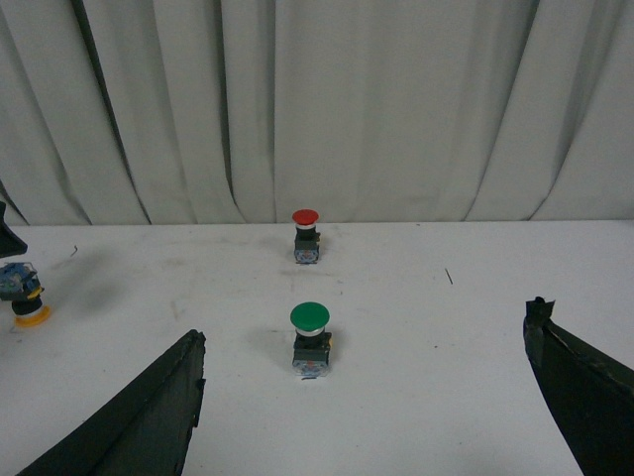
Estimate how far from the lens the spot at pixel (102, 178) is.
About 643 millimetres
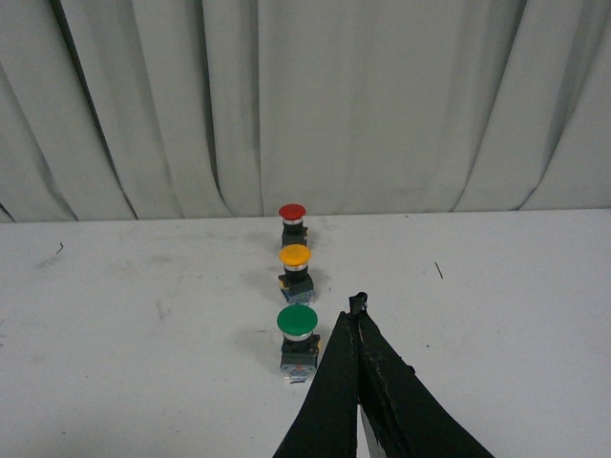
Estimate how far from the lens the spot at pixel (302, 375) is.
About 381 millimetres
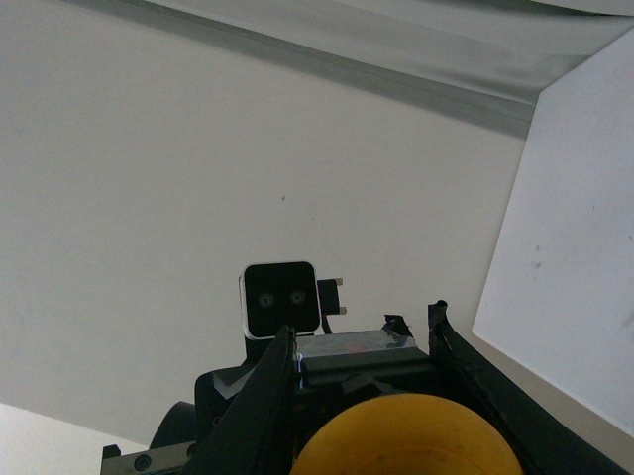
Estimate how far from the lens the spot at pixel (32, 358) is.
About 786 millimetres
